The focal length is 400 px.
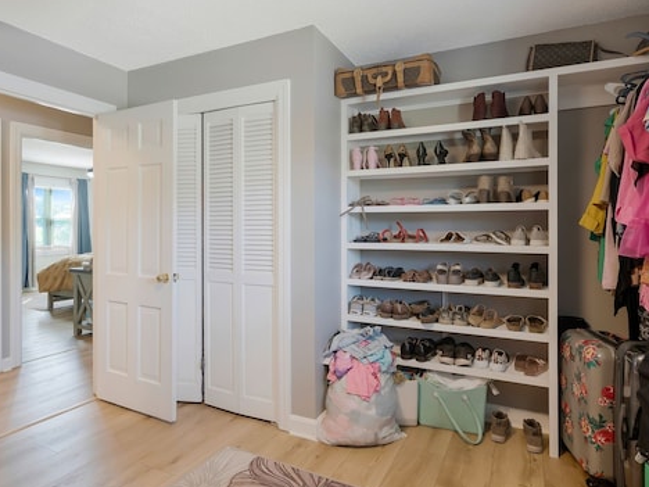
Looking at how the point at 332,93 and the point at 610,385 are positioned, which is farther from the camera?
the point at 332,93

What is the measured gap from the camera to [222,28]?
7.52ft

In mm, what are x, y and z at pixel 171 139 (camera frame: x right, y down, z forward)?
(-961, -652, 2474)

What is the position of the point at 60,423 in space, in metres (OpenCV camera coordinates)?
(-1.66, 1.13, 2.49)

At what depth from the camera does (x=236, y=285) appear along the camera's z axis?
2.60 meters

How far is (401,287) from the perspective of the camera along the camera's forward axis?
8.36 ft

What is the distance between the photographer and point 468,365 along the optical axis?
242 centimetres

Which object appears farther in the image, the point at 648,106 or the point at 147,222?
the point at 147,222

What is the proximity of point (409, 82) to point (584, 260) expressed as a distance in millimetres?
1475

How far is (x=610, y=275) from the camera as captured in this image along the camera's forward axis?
1884 millimetres

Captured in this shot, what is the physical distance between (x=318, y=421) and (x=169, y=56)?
2.55 meters

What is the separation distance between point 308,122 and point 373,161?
1.77 feet

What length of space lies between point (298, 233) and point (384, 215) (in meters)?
0.73

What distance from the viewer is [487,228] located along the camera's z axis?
2.58 meters

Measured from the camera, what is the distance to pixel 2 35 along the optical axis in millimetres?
2202

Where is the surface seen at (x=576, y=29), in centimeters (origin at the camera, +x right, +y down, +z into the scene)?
(145, -123, 232)

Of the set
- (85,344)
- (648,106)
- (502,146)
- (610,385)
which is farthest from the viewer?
(85,344)

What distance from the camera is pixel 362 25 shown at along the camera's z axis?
227cm

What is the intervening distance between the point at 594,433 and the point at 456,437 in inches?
27.8

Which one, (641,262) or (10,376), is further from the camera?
(10,376)

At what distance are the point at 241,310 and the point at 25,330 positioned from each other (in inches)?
142

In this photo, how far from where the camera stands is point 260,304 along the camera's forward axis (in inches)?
99.7

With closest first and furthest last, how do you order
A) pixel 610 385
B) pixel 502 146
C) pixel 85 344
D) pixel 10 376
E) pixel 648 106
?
pixel 648 106 → pixel 610 385 → pixel 502 146 → pixel 10 376 → pixel 85 344
